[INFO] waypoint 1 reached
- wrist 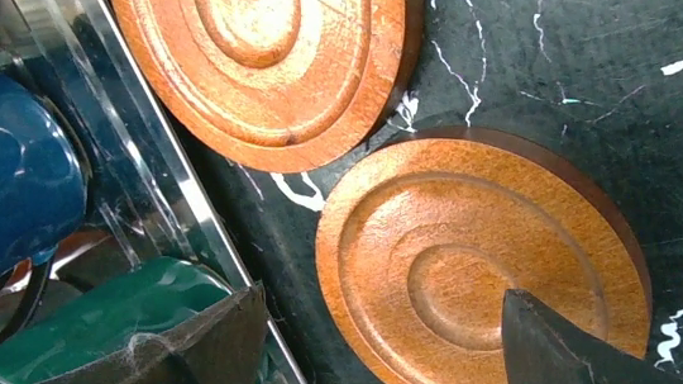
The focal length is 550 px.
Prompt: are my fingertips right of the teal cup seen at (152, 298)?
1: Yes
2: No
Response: 1

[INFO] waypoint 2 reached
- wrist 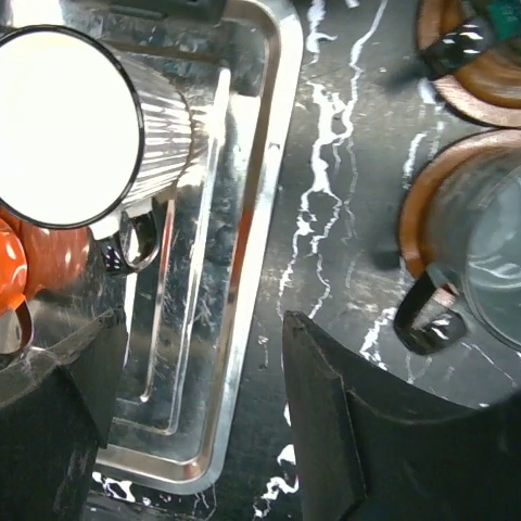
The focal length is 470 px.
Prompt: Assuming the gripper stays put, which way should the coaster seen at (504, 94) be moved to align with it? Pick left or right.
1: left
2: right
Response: 1

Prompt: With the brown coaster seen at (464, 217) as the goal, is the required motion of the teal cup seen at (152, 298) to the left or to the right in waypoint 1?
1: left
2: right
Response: 2

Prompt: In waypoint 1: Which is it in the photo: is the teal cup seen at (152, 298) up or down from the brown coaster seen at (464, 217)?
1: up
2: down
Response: 2

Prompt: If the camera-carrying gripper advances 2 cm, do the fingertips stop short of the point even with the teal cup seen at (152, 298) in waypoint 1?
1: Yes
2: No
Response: 1

